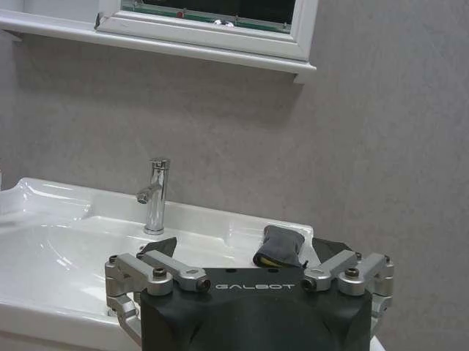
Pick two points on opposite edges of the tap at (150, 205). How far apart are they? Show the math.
Real size ≈ 19.1 cm
Edge pixels: (148, 233), (154, 158)
Size in the image = √((154 − 148)² + (233 − 158)²) = 75 px
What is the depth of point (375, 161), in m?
0.74
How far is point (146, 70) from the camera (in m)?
0.75
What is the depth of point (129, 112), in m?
0.76
